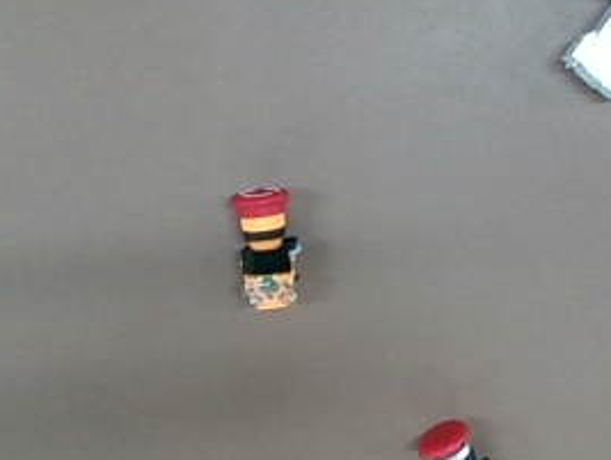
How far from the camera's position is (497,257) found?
23.44 inches

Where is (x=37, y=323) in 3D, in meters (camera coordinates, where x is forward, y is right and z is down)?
(0.632, -0.184, 0.065)

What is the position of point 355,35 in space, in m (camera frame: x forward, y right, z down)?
(0.586, 0.034, -0.128)

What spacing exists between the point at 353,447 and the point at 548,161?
24.1cm

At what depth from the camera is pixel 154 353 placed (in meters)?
0.627

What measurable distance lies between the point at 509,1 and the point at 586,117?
0.093m

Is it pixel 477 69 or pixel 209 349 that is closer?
pixel 477 69

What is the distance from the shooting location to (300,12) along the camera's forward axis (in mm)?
587

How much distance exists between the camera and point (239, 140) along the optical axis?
0.602 m

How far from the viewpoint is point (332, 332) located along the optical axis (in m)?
0.613

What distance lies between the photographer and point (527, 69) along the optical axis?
0.578 metres

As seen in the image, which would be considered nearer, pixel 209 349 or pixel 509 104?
pixel 509 104

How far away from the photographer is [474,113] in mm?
585

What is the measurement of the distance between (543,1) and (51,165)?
346 mm

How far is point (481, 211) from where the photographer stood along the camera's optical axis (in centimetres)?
59.3

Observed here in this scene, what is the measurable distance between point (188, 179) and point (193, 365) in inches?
5.09

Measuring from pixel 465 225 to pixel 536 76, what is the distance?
10.9cm

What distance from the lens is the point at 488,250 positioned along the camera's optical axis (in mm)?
596

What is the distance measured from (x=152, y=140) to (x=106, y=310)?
0.122 m

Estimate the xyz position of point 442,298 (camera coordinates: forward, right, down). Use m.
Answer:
(0.603, 0.095, 0.047)
